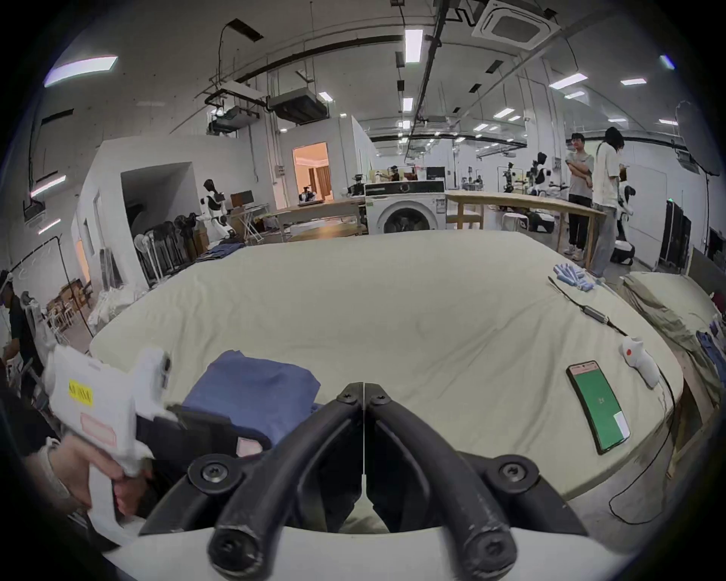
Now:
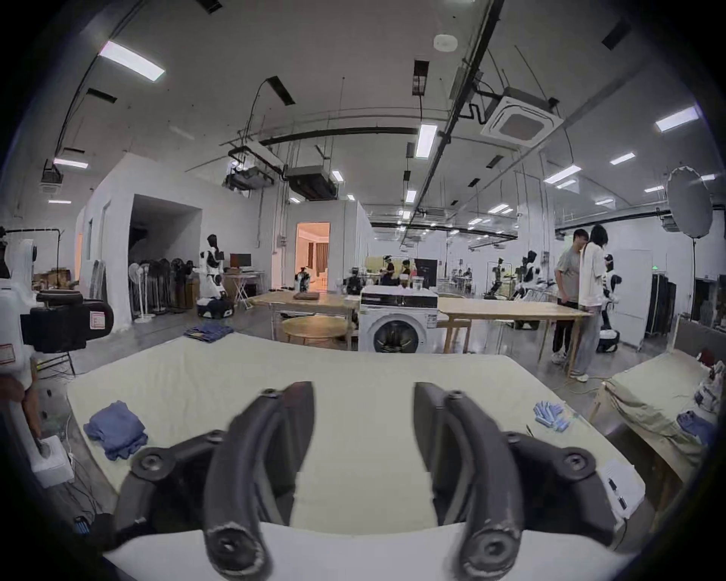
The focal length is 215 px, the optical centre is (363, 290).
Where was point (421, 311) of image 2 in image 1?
[428, 196]
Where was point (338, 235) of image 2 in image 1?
[337, 154]
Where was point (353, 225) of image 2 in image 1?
[351, 141]
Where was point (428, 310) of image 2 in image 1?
[435, 194]
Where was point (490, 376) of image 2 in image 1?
[504, 245]
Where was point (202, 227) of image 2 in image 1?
[196, 179]
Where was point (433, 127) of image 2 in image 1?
[419, 31]
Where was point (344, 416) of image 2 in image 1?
[356, 274]
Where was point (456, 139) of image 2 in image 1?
[448, 44]
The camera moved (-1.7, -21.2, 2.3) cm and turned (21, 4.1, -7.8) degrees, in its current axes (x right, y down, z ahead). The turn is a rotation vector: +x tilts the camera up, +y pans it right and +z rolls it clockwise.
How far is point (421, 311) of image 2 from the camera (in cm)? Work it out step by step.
Match in image 1: (428, 196)
Lens distortion: too large to triangulate
Depth: about 153.4 cm
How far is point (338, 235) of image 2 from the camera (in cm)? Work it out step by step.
Match in image 1: (337, 154)
Lens distortion: too large to triangulate
Depth: about 644.9 cm
